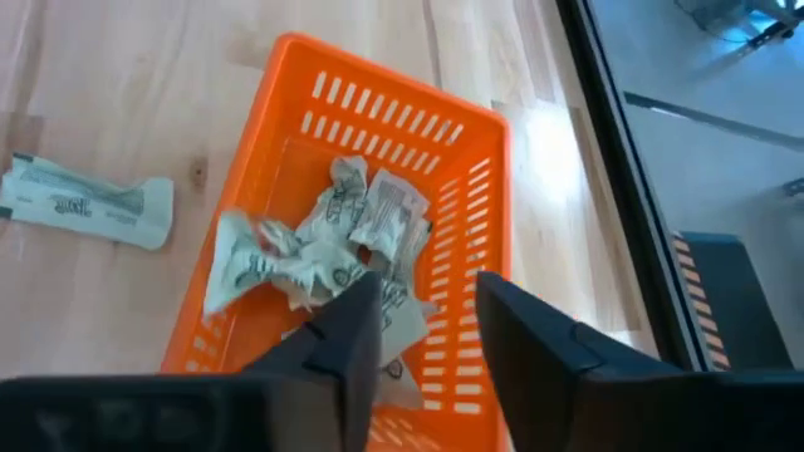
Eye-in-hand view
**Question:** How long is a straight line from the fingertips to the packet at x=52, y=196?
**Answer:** I'd put it at 15.5 centimeters.

